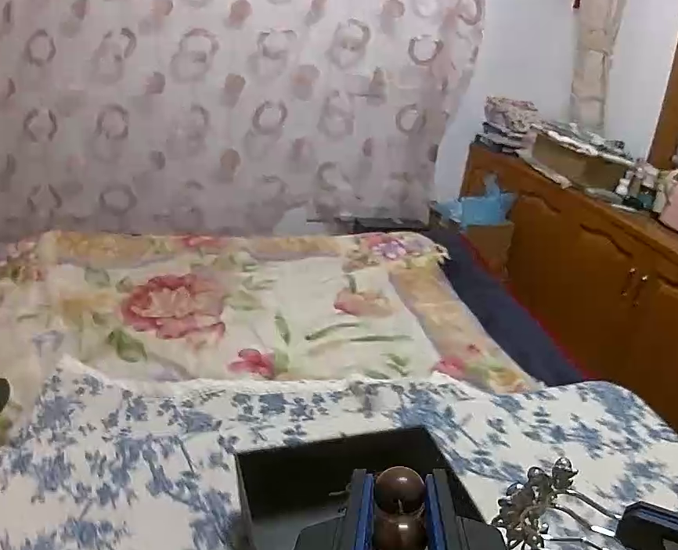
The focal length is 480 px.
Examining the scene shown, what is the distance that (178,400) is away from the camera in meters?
0.73

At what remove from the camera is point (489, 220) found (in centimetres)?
191.9

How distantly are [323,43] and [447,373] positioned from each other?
153.1 cm

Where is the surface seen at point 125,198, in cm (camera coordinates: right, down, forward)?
(-89.9, -35.2, 188.5)

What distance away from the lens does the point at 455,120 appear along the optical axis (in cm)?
219.1

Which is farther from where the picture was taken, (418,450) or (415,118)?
(415,118)

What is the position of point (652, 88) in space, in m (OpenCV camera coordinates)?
(1.281, -0.875, 1.642)

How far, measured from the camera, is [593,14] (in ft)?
5.70

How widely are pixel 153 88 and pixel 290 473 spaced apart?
72.68 inches

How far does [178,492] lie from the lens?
301 millimetres

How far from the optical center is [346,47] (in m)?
1.89

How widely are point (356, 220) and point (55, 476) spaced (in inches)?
79.03

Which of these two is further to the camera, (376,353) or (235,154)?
(235,154)

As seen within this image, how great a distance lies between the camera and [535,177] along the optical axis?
1.82m

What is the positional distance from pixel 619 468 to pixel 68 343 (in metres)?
0.96

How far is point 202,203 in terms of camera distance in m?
2.01

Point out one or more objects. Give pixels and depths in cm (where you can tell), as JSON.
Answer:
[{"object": "hairpin", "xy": [535, 502], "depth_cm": 17.1}, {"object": "box", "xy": [315, 467], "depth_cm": 29.0}, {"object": "wooden cabinet", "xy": [652, 295], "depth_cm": 128.0}, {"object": "bed", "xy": [229, 303], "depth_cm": 108.7}, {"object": "brown wooden bead bracelet", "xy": [399, 515]}]

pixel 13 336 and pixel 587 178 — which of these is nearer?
pixel 13 336
